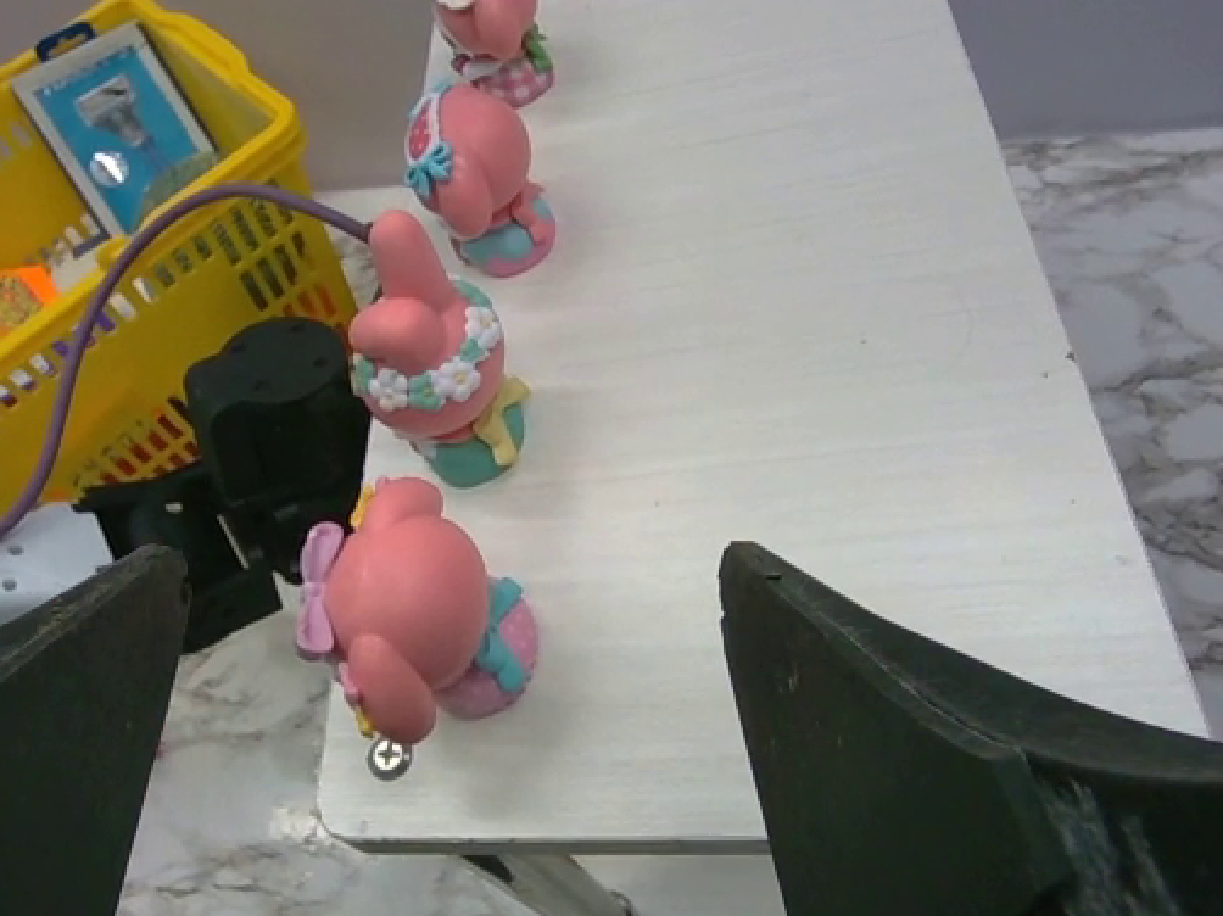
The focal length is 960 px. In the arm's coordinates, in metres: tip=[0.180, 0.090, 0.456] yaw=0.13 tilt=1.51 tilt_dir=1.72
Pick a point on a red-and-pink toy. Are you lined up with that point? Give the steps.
Red-and-pink toy: pixel (417, 627)
Going straight down, the gripper lands at: (586, 766)
Gap right in the picture ≈ -0.024 m
Gap up in the picture ≈ 0.016 m
Picture right, in the arm's axes = (cos(yaw), sin(yaw)) = (cos(0.13), sin(0.13)) = (0.992, 0.130)
Picture up, in the arm's axes = (-sin(yaw), cos(yaw)) = (-0.130, 0.992)
Move = gap right · picture right + gap up · picture up = -0.024 · (0.992, 0.130) + 0.016 · (-0.130, 0.992) = (-0.026, 0.013) m
Goal = tip + move = (0.180, 0.090) + (-0.026, 0.013) = (0.154, 0.103) m
Length of the move = √((-0.026)² + 0.013²) = 0.029 m
Lined up (within 0.02 m)? 0.029 ≥ 0.02, so no
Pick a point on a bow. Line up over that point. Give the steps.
Bow: pixel (315, 632)
Going straight down, the gripper lands at: (586, 766)
Gap right in the picture ≈ -0.046 m
Gap up in the picture ≈ 0.017 m
Picture right, in the arm's axes = (cos(yaw), sin(yaw)) = (cos(0.13), sin(0.13)) = (0.992, 0.130)
Picture up, in the arm's axes = (-sin(yaw), cos(yaw)) = (-0.130, 0.992)
Move = gap right · picture right + gap up · picture up = -0.046 · (0.992, 0.130) + 0.017 · (-0.130, 0.992) = (-0.048, 0.011) m
Goal = tip + move = (0.180, 0.090) + (-0.048, 0.011) = (0.132, 0.101) m
Length of the move = √((-0.048)² + 0.011²) = 0.049 m
Lined up before the move (within 0.02 m)? 0.049 ≥ 0.02, so no
